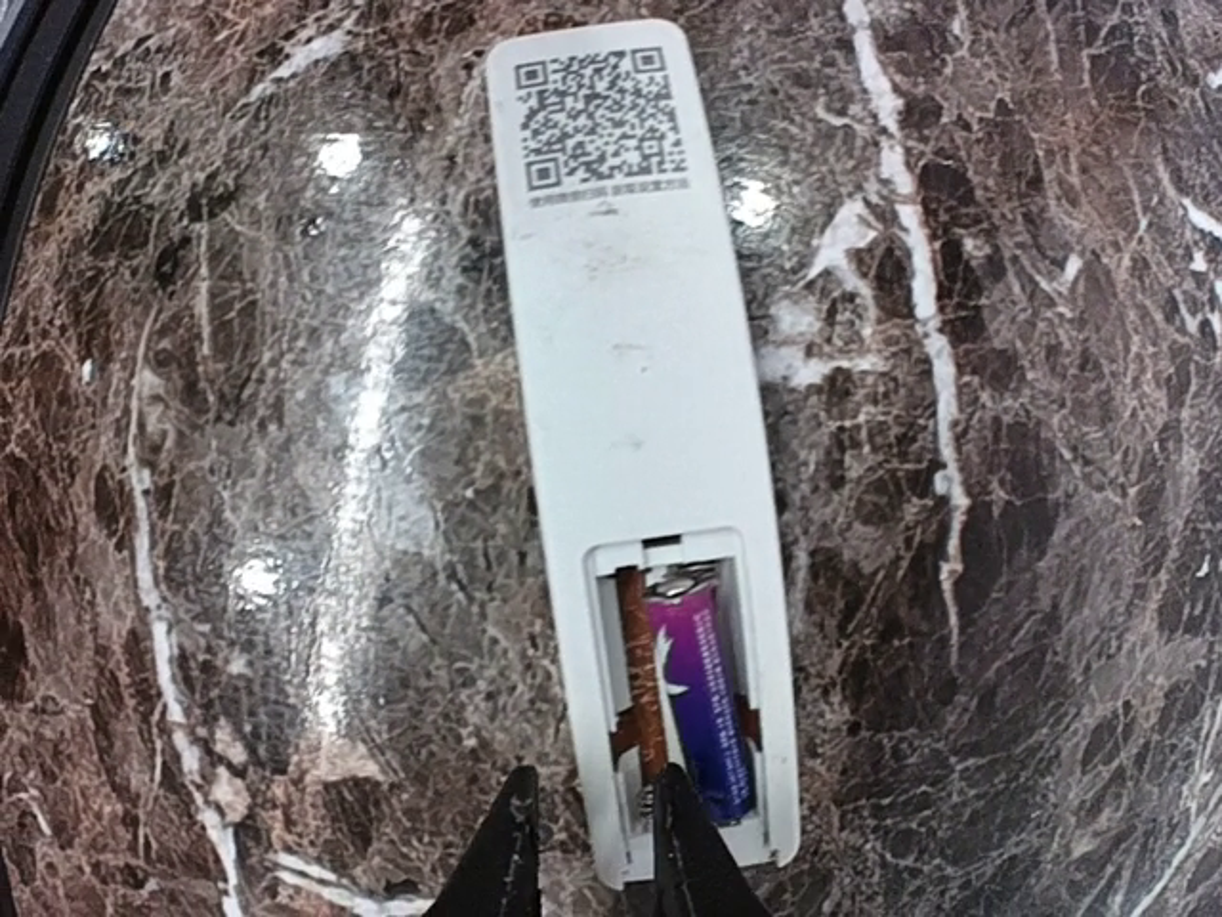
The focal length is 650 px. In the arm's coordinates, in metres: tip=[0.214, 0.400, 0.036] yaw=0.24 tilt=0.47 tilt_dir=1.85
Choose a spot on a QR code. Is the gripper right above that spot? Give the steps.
QR code: at (600, 123)
Going straight down, the gripper lands at: (598, 738)
Error right in the picture ~ 0.001 m
Error up in the picture ~ 0.106 m
Picture right, in the arm's axes = (cos(yaw), sin(yaw)) = (cos(0.24), sin(0.24)) = (0.971, 0.238)
Picture up, in the arm's axes = (-sin(yaw), cos(yaw)) = (-0.238, 0.971)
Move = error right * picture right + error up * picture up = 0.001 * (0.971, 0.238) + 0.106 * (-0.238, 0.971) = (-0.024, 0.103) m
Target = tip + move = (0.214, 0.400) + (-0.024, 0.103) = (0.190, 0.503) m
Length of the move = sqrt((-0.024)**2 + 0.103**2) = 0.106 m
Lined up (within 0.02 m)? 0.106 >= 0.02, so no
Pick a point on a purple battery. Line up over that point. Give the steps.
Purple battery: at (694, 669)
Going straight down, the gripper lands at: (598, 738)
Error right in the picture ~ 0.014 m
Error up in the picture ~ 0.020 m
Picture right, in the arm's axes = (cos(yaw), sin(yaw)) = (cos(0.24), sin(0.24)) = (0.971, 0.238)
Picture up, in the arm's axes = (-sin(yaw), cos(yaw)) = (-0.238, 0.971)
Move = error right * picture right + error up * picture up = 0.014 * (0.971, 0.238) + 0.020 * (-0.238, 0.971) = (0.009, 0.023) m
Target = tip + move = (0.214, 0.400) + (0.009, 0.023) = (0.223, 0.423) m
Length of the move = sqrt(0.009**2 + 0.023**2) = 0.025 m
Lined up before moving (within 0.02 m)? 0.025 >= 0.02, so no
